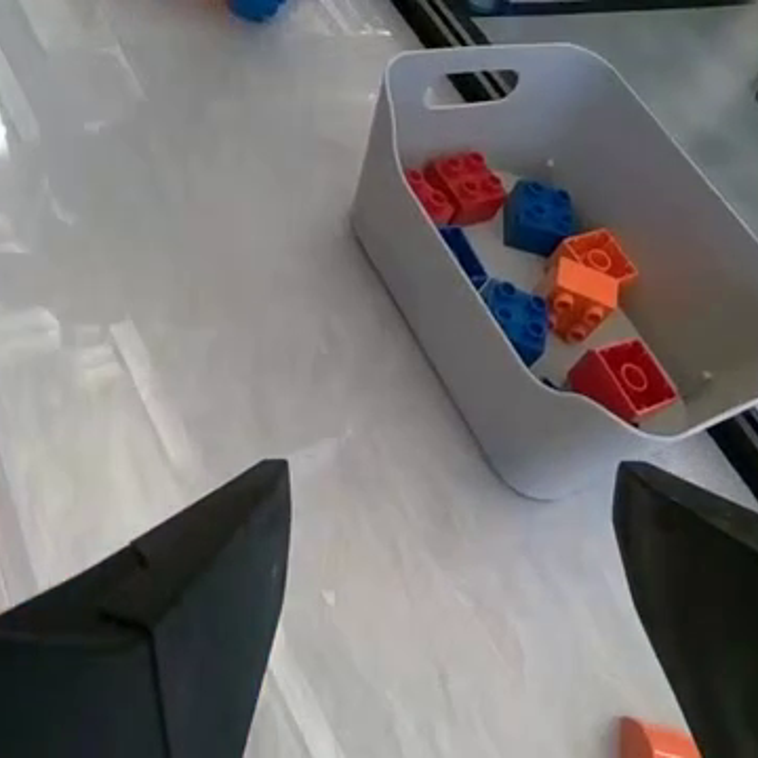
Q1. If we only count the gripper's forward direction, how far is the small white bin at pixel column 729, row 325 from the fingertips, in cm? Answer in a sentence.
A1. The along-axis distance from the fingertips to the small white bin at pixel column 729, row 325 works out to 21.6 centimetres.

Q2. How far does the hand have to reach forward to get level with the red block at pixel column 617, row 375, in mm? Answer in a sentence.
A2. Along where the gripper points, the separation between its tips and the red block at pixel column 617, row 375 is 171 millimetres.

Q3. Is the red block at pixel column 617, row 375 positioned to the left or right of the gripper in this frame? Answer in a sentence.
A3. To bring the tool in line with the red block at pixel column 617, row 375, nudge it right.

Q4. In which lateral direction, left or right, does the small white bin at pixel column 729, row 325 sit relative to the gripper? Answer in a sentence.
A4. With the gripper as reference, the small white bin at pixel column 729, row 325 sits to the right.

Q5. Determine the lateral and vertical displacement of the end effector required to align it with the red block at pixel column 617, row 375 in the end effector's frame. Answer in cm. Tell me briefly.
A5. You'd move 8.5 centimetres right and 4.3 centimetres down.

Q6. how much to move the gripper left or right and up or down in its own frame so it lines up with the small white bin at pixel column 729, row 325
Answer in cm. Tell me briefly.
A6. It's 15.2 centimetres right and 3.4 centimetres down.

